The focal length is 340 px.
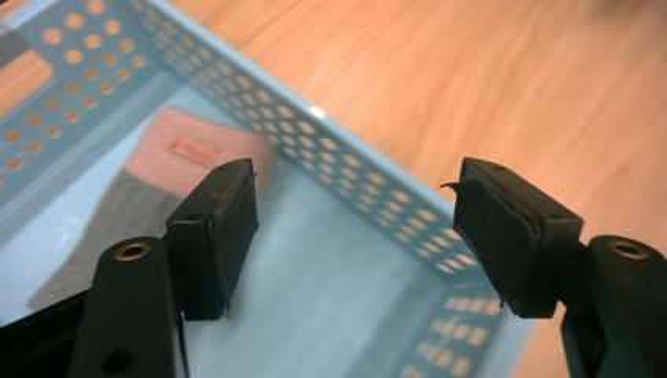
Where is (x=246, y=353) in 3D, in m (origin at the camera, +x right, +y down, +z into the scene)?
(-0.053, 0.100, 0.207)

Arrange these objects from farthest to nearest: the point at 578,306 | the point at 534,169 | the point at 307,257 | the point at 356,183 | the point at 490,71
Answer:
the point at 490,71 > the point at 534,169 > the point at 307,257 > the point at 356,183 > the point at 578,306

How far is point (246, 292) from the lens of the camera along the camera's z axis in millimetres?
218

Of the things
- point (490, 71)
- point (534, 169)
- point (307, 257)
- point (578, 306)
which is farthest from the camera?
point (490, 71)

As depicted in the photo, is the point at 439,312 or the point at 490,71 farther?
the point at 490,71

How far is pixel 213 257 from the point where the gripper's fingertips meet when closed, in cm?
5.0

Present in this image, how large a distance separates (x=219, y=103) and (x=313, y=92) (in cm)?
7.2

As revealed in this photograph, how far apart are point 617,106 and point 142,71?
1.214 feet

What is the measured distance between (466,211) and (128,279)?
0.09 metres

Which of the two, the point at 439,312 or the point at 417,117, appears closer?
the point at 439,312

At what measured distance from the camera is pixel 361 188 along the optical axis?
0.639ft

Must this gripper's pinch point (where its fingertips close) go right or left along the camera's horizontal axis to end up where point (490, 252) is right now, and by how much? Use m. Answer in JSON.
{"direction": "right", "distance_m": 0.035}

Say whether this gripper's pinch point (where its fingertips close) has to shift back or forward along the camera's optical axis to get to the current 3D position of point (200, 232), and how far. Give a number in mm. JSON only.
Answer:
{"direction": "back", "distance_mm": 38}

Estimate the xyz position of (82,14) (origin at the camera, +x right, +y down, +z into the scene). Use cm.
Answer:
(-14.9, -10.3, 20.1)

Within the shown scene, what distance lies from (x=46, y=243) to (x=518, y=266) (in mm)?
278

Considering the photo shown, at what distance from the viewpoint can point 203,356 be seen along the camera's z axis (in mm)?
205

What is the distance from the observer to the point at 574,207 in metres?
0.24

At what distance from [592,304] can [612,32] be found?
1.119 ft

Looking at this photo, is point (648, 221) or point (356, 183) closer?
point (356, 183)

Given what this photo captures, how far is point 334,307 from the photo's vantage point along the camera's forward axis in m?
0.22

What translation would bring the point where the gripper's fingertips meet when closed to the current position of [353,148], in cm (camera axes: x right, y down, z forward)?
(0.5, -1.5, 5.6)

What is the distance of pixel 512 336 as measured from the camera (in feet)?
0.46

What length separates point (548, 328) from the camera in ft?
0.71

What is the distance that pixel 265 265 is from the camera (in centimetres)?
22.4

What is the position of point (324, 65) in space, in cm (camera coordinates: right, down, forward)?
(-0.7, -10.1, 27.9)

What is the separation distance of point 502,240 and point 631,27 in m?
0.34

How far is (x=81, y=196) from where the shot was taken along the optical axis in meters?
0.24
